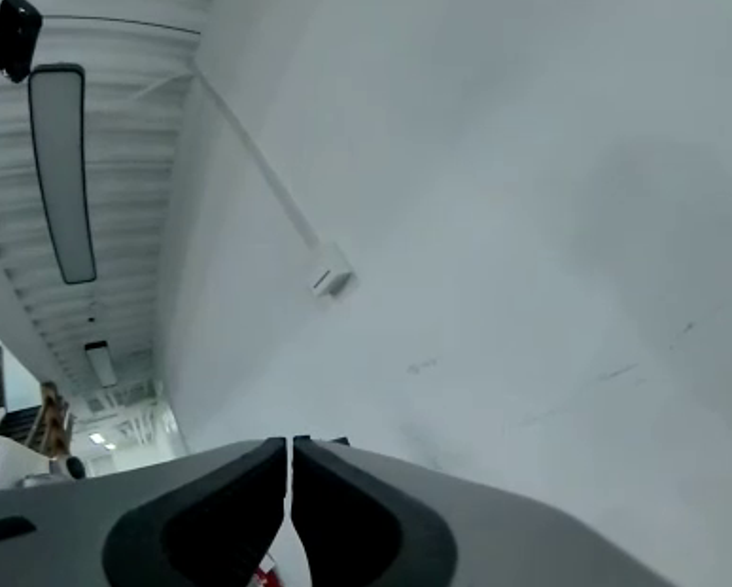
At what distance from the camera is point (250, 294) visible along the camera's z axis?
0.884m

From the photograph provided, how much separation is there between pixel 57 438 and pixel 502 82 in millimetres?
3645

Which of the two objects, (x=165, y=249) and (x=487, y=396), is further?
(x=165, y=249)

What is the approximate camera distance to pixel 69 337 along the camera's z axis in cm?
177.2

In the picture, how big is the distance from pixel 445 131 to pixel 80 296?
8.552ft

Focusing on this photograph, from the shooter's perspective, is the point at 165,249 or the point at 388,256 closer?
the point at 388,256

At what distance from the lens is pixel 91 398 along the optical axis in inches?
107.56

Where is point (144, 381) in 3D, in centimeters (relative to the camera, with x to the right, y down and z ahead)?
(-307.6, 129.9, 316.9)

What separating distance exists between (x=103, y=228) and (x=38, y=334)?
1410 millimetres

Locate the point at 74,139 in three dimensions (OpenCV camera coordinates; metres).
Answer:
(-1.004, -0.579, 0.608)

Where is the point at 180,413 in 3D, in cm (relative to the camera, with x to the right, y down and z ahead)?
(-167.2, 115.3, 216.9)

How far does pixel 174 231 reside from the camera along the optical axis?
139.4 centimetres

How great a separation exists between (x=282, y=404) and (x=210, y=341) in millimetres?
613

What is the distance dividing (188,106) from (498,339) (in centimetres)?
152.9

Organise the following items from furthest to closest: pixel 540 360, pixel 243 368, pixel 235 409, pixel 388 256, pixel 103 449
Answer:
1. pixel 103 449
2. pixel 235 409
3. pixel 243 368
4. pixel 388 256
5. pixel 540 360

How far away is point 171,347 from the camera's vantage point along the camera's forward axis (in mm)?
1954

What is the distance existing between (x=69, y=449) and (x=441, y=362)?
345.4 cm

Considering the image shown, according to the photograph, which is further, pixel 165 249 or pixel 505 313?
pixel 165 249

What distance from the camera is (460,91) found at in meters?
0.388

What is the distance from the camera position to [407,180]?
1.566 ft

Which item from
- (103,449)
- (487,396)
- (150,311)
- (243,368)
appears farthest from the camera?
(103,449)

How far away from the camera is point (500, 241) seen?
0.405 metres

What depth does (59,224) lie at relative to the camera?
785 mm
